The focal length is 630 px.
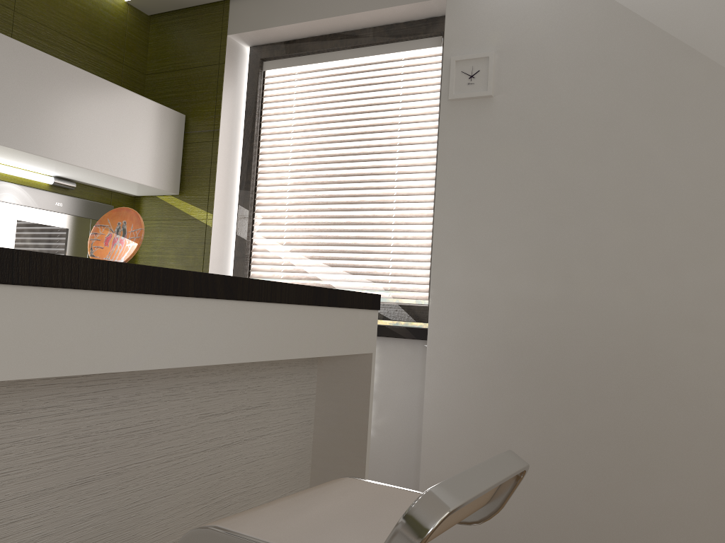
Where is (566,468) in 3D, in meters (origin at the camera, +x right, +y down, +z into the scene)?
(0.74, 0.72, 2.29)

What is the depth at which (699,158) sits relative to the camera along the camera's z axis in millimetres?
2181

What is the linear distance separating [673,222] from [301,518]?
178 centimetres

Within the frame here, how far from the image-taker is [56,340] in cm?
100

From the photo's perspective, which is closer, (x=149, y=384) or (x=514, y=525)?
(x=149, y=384)

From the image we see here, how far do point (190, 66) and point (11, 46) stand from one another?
1.05m

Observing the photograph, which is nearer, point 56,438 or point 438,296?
point 56,438

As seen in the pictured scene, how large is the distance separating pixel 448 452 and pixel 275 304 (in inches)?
49.4

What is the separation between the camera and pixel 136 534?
1437 mm

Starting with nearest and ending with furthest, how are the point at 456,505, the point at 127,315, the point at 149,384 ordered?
the point at 456,505, the point at 127,315, the point at 149,384

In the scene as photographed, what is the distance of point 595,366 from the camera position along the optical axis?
2270 millimetres

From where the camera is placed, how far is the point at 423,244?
2931mm

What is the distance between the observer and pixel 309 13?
3089 mm

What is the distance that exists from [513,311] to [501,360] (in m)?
0.20

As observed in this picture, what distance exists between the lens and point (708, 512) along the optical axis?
2079 mm

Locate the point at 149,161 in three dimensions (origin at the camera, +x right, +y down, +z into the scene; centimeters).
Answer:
(-107, -55, 314)

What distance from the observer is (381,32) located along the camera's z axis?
121 inches

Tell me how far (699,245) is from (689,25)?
2.59 feet

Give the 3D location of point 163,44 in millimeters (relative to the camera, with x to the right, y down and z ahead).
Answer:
(-1111, -1265, 3501)

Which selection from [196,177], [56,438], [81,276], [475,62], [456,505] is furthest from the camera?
[196,177]

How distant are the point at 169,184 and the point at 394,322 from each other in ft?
32.5

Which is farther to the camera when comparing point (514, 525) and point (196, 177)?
point (196, 177)

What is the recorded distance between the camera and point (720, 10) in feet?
7.19
